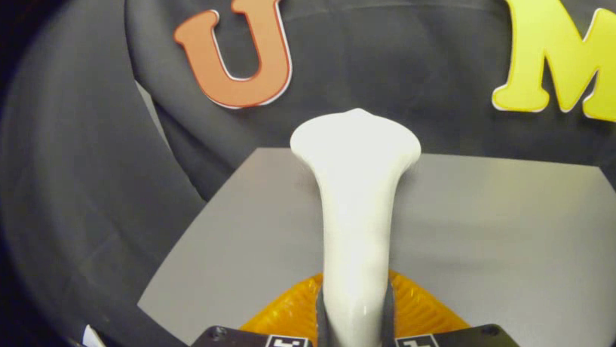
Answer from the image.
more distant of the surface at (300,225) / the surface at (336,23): surface at (336,23)
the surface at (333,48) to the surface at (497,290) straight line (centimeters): 40.5
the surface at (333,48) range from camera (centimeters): 34.0
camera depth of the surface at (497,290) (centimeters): 9.7
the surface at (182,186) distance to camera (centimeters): 63.1
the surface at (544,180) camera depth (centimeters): 15.3
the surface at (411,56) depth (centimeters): 31.1
